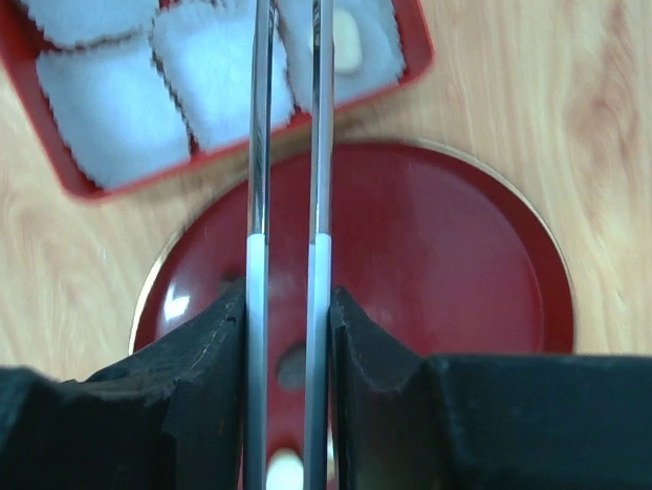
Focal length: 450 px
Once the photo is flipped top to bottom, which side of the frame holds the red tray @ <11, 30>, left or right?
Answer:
left
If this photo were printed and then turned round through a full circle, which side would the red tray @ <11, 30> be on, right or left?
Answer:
left
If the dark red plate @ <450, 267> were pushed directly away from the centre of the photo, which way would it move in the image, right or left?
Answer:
right
